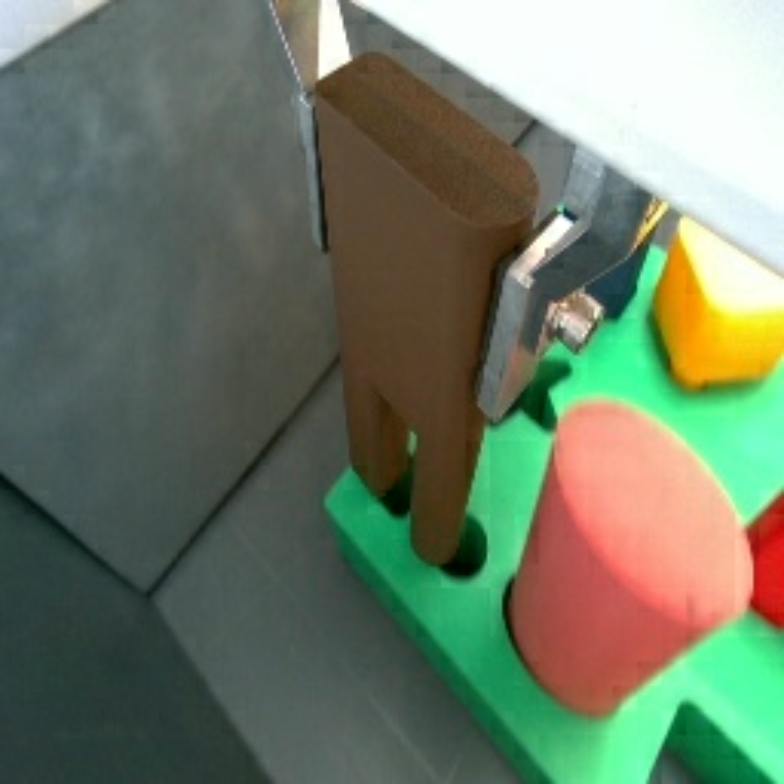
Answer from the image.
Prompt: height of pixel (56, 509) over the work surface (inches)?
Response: 2.0

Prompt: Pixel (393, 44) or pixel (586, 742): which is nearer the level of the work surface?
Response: pixel (586, 742)

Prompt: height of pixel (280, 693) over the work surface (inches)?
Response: 0.0

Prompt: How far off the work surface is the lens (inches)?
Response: 10.5

